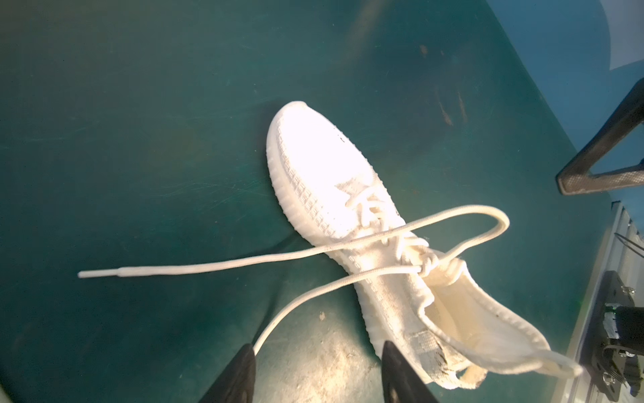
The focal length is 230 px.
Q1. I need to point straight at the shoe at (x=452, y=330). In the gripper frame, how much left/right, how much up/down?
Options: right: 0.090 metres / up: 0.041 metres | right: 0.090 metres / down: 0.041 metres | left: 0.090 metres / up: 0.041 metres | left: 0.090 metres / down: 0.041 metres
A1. right: 0.090 metres / down: 0.041 metres

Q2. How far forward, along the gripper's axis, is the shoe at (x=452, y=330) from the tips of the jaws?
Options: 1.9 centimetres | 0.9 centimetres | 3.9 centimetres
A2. 3.9 centimetres

